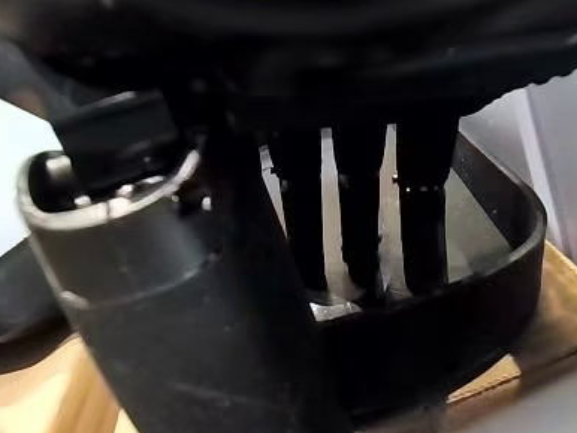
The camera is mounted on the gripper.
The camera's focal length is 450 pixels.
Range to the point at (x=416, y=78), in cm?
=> 6.2 centimetres
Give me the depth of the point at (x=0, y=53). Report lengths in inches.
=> 2.6 inches
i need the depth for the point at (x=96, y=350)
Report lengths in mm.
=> 72 millimetres
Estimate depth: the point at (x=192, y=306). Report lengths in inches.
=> 2.8 inches
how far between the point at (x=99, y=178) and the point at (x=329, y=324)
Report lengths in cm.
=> 6.3 centimetres
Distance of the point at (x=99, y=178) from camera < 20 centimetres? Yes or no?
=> yes
